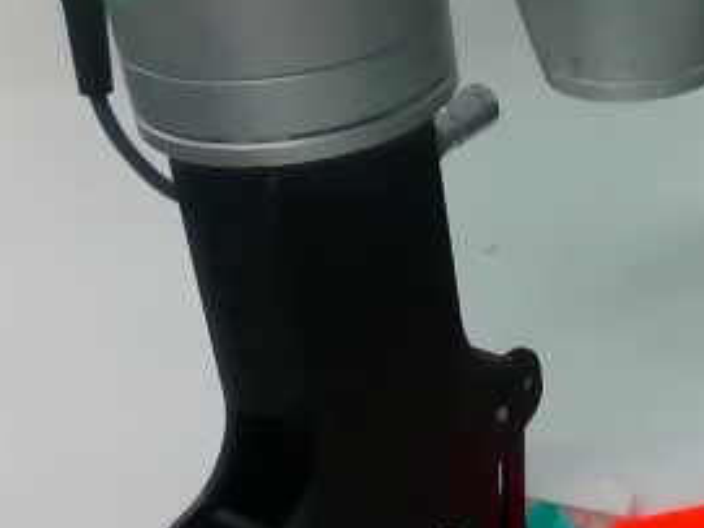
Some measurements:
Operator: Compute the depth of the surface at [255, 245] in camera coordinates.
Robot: Approx. 25.4 centimetres.
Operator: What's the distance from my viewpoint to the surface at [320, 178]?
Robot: Approx. 24.9 centimetres.
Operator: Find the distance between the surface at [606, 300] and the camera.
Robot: Approx. 47.3 centimetres.
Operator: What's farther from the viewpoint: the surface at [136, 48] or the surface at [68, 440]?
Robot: The surface at [68, 440].
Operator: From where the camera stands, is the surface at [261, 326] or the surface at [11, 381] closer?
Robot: The surface at [261, 326].
